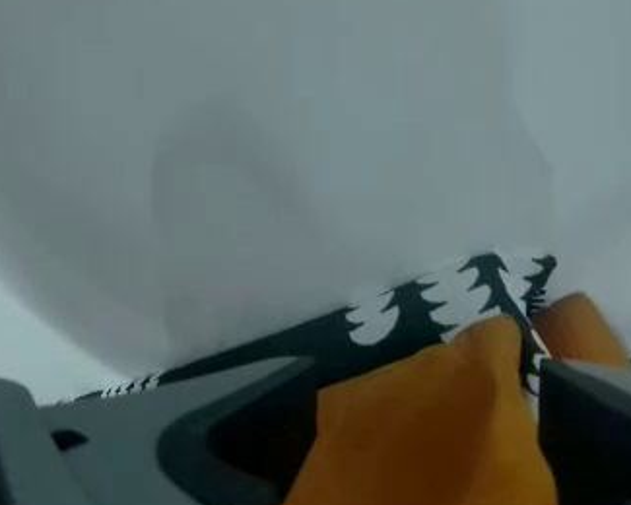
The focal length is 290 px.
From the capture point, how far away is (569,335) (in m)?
0.202

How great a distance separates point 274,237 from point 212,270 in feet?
0.229

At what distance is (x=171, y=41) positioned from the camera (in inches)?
5.26

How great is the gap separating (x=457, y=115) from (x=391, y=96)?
37 mm

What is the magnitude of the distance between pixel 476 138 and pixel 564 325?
0.216m

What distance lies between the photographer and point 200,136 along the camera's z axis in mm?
169

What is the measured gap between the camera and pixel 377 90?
0.133 m

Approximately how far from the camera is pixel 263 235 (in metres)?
0.214

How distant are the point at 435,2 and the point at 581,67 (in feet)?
0.291

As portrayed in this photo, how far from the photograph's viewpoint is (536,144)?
5.14 inches

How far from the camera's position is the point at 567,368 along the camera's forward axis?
5.8 centimetres

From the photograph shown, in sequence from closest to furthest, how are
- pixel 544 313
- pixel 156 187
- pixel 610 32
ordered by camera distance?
pixel 610 32 → pixel 156 187 → pixel 544 313

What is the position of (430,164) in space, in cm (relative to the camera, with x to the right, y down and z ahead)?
(6.4, -5.1, 15.5)

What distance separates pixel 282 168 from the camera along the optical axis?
17.4cm

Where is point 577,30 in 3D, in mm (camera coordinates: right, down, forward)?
(121, -114, 81)

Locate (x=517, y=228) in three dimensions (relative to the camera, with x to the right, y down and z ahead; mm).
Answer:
(143, -16, 176)

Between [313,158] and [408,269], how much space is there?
111mm

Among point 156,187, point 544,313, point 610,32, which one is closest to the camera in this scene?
point 610,32

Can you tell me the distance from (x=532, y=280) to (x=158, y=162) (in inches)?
11.34

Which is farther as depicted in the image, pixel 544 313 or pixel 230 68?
pixel 544 313

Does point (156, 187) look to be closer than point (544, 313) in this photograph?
Yes

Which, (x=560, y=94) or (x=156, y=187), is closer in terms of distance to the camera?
(x=560, y=94)

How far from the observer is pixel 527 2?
0.273 ft
